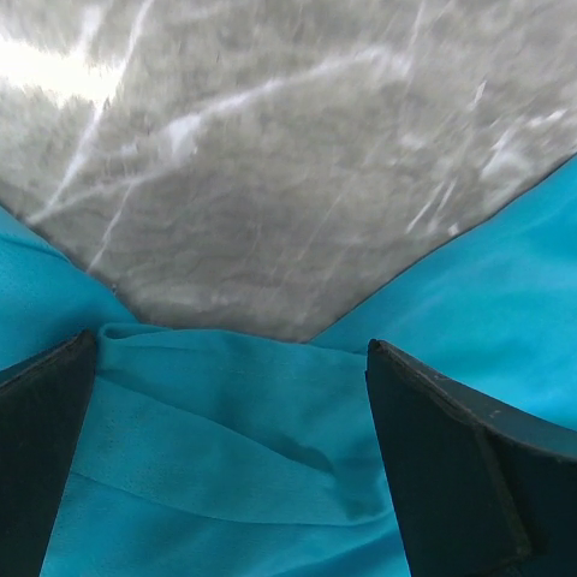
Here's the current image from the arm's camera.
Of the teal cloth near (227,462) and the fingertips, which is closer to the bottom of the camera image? the teal cloth near (227,462)
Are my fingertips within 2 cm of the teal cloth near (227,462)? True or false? false
